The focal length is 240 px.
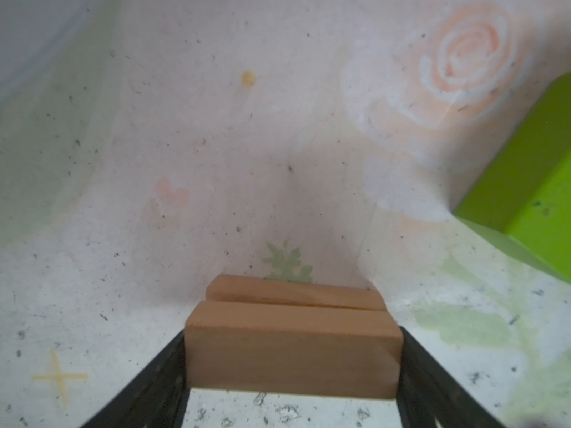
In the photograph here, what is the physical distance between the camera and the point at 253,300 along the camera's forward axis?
0.104m

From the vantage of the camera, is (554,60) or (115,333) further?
(115,333)

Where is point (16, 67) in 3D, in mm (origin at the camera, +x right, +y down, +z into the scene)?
(-121, -62, 111)

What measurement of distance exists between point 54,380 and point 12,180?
4.05 inches

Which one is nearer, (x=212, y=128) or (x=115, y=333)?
(x=212, y=128)

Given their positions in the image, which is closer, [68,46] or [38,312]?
[68,46]

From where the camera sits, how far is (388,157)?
0.099 meters

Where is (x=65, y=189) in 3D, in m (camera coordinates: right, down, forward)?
(-0.105, -0.011, 0.119)

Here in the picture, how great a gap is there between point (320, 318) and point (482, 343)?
0.082 metres

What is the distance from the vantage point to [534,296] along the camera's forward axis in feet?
0.334

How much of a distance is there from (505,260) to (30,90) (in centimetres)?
22.3

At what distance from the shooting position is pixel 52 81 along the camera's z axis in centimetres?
11.0

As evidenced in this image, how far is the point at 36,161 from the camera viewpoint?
0.118 metres

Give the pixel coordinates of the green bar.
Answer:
[560, 167]

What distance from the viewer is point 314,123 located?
0.100 m

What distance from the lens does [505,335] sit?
10.6 centimetres

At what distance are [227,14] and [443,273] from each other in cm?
13.7

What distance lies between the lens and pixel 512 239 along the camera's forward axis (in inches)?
2.81
